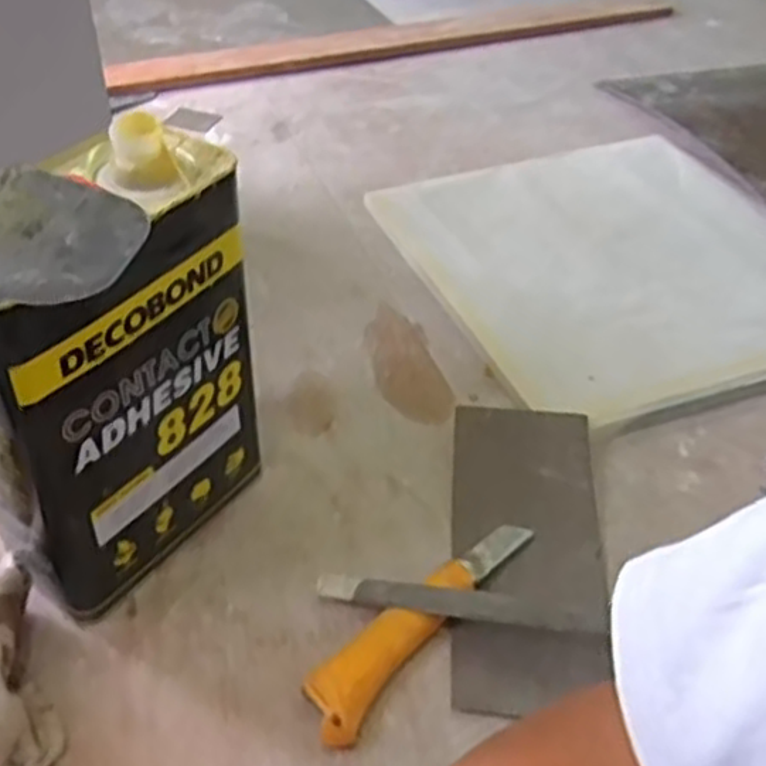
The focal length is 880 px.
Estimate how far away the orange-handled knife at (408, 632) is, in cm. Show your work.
Edge pixels: (513, 526), (323, 746)
Actual size parallel to the image plane: about 16.9 cm
Apparent size = sqrt((513 - 323)^2 + (746 - 526)^2) = 291 px
Distance from the camera = focal length * actual size / apparent size = 880 * 16.9 / 291 = 51.1 cm
